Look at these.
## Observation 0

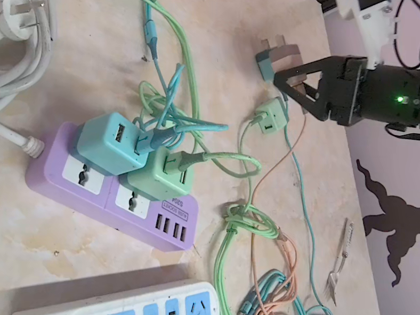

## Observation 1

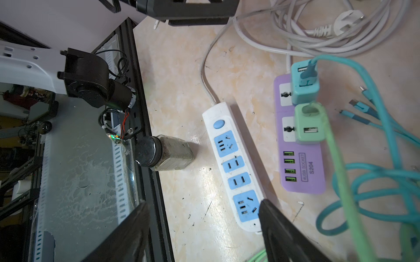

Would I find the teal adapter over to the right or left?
Right.
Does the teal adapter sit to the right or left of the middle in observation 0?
Left.
